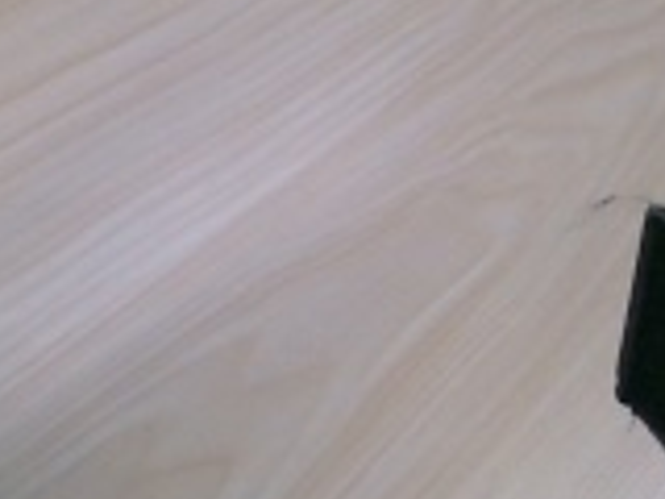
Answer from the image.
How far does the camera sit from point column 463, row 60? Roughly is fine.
It's about 13 in away.
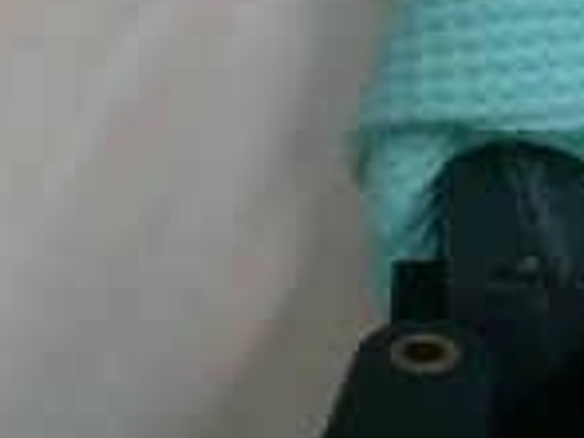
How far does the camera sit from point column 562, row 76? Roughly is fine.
It's about 3 in away.
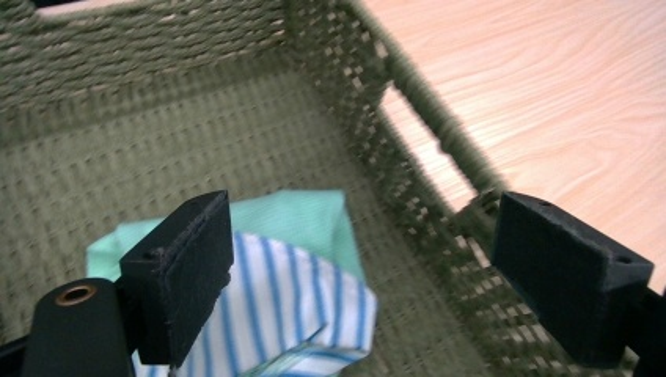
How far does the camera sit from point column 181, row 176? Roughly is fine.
It's about 10 in away.
